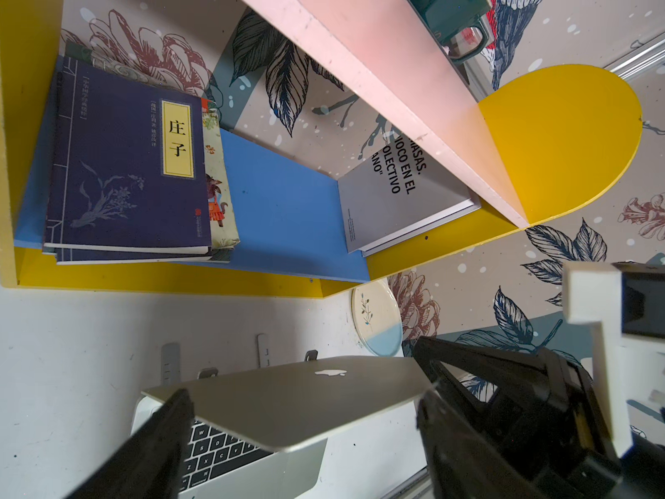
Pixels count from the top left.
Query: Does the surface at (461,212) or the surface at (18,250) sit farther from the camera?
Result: The surface at (461,212).
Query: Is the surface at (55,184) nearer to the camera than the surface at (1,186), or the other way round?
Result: The surface at (1,186).
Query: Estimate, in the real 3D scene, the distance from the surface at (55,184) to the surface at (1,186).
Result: About 7.8 cm.
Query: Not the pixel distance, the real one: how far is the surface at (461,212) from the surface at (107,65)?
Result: About 50.0 cm.
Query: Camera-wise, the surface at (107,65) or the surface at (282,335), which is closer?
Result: The surface at (107,65).
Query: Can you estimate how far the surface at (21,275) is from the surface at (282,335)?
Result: About 38.0 cm.
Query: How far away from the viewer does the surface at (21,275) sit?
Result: About 28.9 cm.
